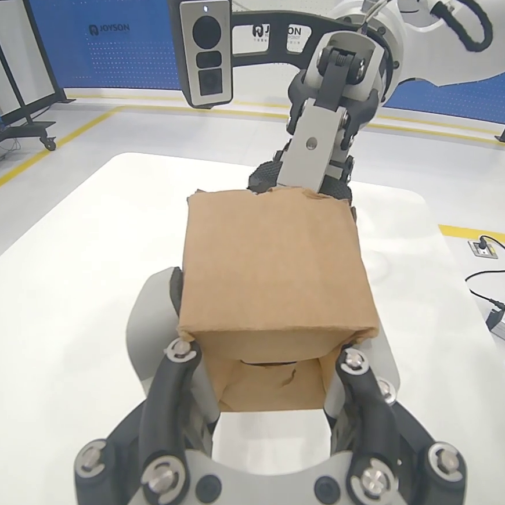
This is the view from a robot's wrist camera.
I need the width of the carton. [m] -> About 0.066 meters.
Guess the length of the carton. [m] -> About 0.100 meters.
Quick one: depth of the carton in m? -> About 0.104 meters.
